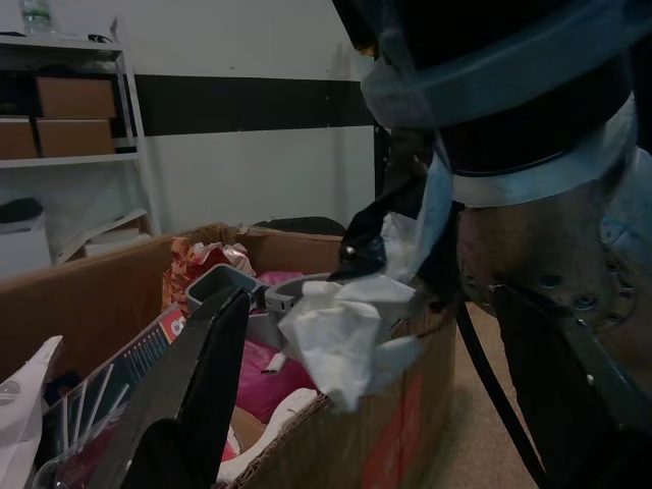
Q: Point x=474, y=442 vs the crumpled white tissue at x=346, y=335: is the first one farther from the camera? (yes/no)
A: yes
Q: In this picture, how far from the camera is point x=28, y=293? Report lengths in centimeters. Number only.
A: 35.0
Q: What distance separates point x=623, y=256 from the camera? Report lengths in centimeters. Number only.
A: 11.3
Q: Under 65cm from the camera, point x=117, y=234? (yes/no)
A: no
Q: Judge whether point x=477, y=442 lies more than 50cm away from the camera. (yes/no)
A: no
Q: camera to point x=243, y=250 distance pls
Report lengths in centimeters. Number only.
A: 42.0
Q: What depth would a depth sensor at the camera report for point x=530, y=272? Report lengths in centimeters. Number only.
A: 11.6
